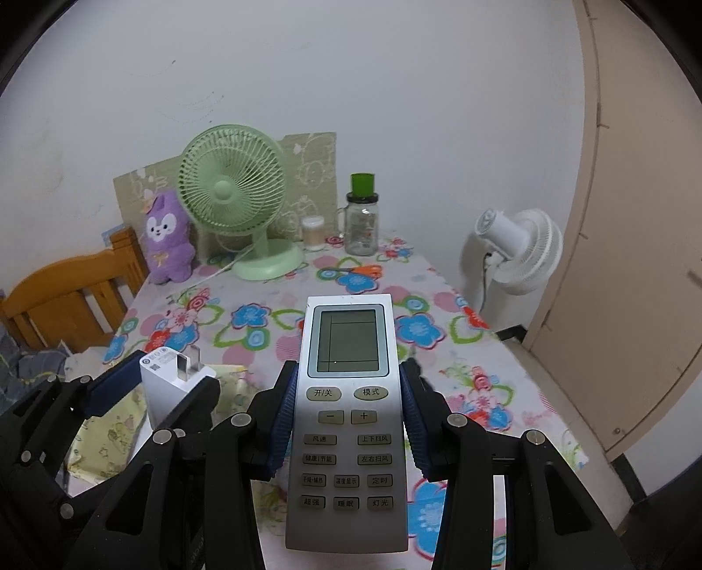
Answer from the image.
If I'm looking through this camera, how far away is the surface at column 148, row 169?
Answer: 18 inches
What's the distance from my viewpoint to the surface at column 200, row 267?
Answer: 24 inches
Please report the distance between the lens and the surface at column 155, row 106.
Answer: 15 inches
